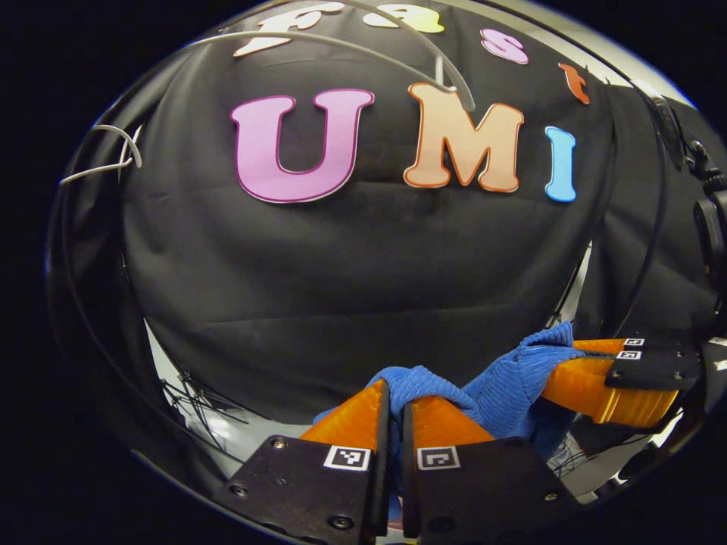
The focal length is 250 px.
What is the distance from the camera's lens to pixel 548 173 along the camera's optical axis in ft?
1.51

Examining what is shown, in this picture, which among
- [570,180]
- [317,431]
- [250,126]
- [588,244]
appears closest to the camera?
[317,431]

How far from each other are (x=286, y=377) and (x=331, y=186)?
1.896ft

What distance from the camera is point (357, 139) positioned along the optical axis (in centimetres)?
40.0

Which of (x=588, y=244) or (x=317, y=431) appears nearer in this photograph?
(x=317, y=431)

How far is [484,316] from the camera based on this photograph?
0.60m

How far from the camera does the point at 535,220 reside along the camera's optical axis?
50.2 centimetres

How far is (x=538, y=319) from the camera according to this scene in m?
0.62

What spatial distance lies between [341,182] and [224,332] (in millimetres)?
478

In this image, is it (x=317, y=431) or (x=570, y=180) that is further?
(x=570, y=180)

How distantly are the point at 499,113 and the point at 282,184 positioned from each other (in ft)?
1.71

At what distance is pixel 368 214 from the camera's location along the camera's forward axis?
0.47 m

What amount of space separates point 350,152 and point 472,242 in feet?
1.13

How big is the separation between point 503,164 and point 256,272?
614 mm

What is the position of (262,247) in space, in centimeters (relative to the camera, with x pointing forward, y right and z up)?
(46.5, -20.9, 5.7)

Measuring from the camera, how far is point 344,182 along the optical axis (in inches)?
17.11

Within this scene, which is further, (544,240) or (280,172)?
(544,240)

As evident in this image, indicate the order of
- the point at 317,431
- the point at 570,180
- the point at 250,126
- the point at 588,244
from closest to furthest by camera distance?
the point at 317,431, the point at 250,126, the point at 570,180, the point at 588,244

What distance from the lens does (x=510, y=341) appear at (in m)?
0.65

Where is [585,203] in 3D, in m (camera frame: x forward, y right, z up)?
(0.476, 0.663, 0.254)

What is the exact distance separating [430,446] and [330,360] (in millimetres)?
587

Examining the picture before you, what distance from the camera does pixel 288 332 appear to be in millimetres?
549

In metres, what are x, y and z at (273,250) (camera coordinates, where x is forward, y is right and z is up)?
(0.470, -0.185, 0.052)
